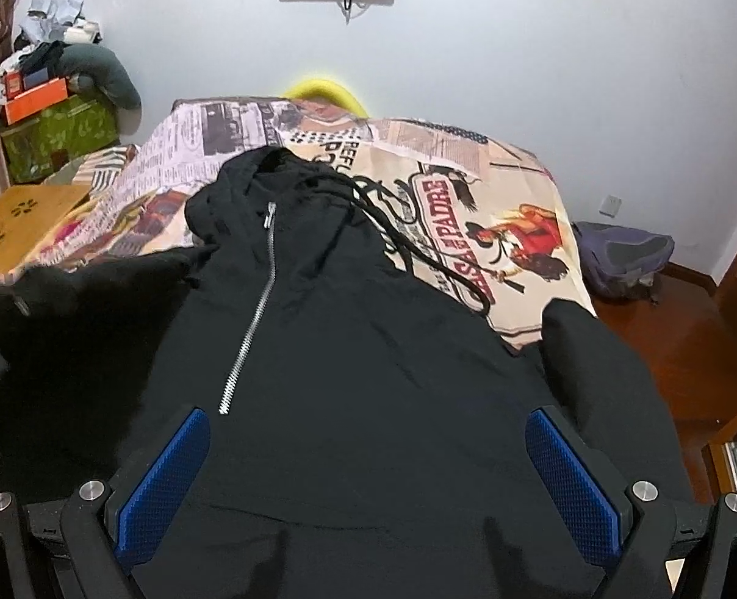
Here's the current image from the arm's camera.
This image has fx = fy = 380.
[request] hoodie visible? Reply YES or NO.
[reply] YES
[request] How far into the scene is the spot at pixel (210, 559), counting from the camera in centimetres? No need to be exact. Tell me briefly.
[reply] From where the picture was taken, the spot at pixel (210, 559) is about 16cm away.
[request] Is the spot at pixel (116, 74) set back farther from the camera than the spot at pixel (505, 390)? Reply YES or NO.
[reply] YES
